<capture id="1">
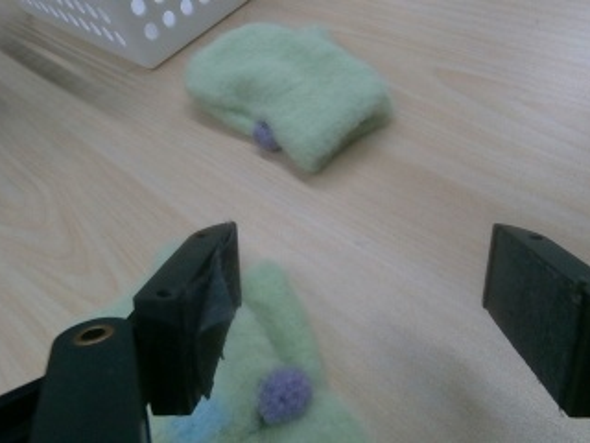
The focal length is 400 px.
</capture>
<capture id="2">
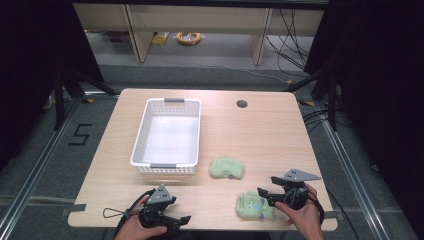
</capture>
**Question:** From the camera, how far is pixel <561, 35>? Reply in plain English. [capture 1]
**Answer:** The camera is 21.2 centimeters from pixel <561, 35>.

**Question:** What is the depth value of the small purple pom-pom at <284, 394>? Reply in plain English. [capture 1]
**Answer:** It's roughly 13.3 centimeters from the lens.

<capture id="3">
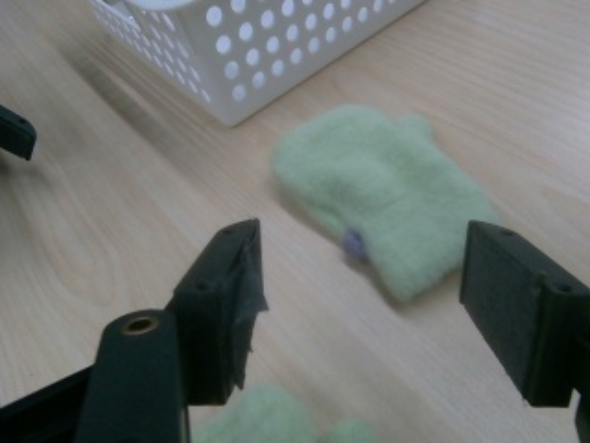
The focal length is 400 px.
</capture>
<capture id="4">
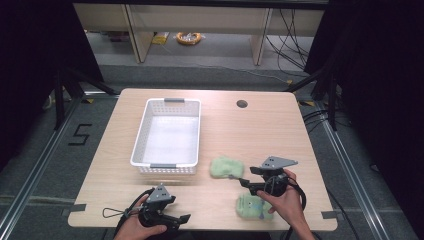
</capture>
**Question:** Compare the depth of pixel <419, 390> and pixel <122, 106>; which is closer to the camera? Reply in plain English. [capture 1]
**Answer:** Pretty sure it's pixel <419, 390>.

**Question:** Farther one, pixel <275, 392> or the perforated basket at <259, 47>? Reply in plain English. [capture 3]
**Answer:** Probably the perforated basket at <259, 47>.

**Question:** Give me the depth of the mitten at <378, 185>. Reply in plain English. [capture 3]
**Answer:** I'd estimate 18.4 centimeters.

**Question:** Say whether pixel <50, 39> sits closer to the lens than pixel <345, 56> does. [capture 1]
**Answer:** Nope

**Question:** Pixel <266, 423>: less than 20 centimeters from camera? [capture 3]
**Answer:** Yep

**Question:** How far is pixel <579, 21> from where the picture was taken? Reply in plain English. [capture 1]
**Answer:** Roughly 21.5 centimeters.

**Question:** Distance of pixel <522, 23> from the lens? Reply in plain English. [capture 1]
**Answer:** Depth: 22.5 centimeters.

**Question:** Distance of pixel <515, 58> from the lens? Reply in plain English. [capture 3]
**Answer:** About 25.0 centimeters from the camera.

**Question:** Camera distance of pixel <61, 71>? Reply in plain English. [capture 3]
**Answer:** I'd estimate 33.2 centimeters.

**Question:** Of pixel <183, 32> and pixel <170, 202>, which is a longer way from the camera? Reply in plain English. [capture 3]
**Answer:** Pixel <170, 202> is the farther one.

